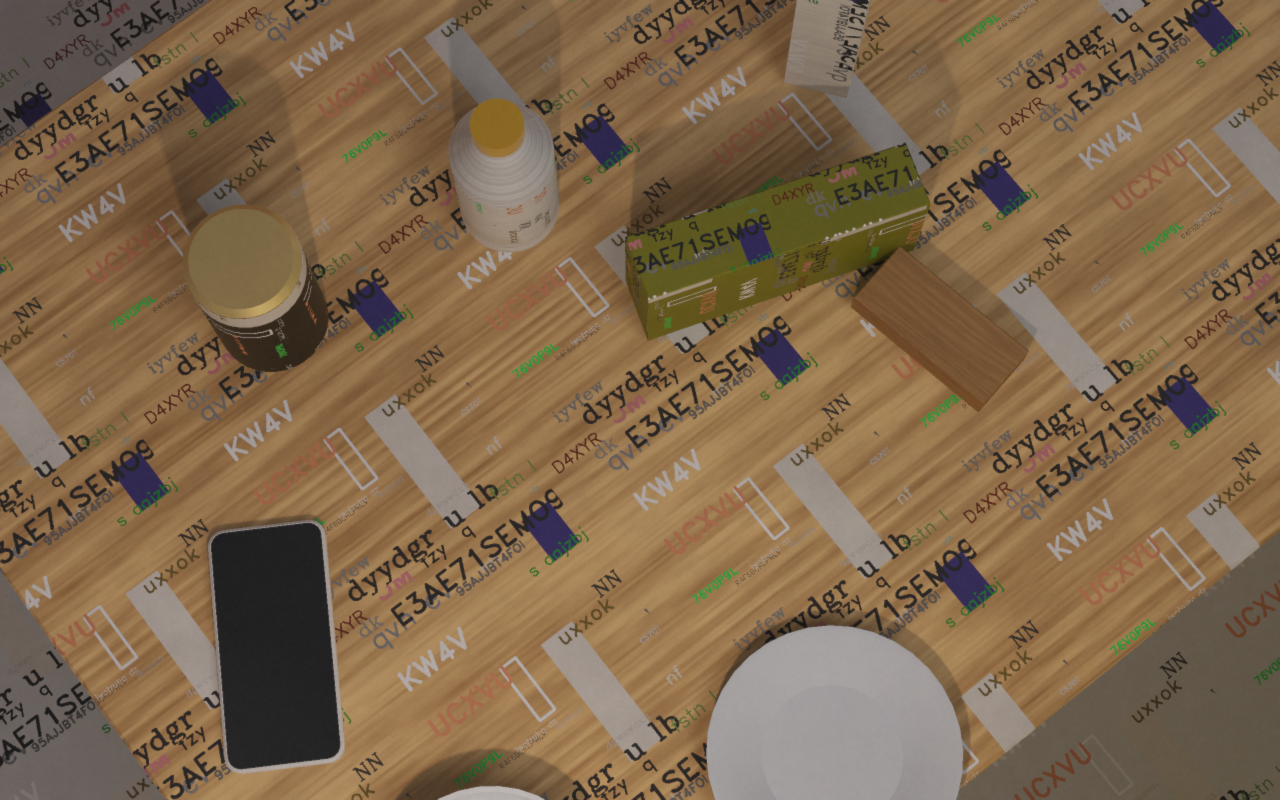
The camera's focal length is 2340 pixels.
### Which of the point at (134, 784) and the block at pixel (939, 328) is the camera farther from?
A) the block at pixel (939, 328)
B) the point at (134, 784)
B)

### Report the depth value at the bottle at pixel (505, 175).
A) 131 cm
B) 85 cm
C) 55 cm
A)

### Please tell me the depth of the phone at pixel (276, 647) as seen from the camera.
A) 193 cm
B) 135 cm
B)

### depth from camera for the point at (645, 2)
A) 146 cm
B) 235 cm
A)

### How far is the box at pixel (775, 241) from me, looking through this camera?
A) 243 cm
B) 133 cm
B)

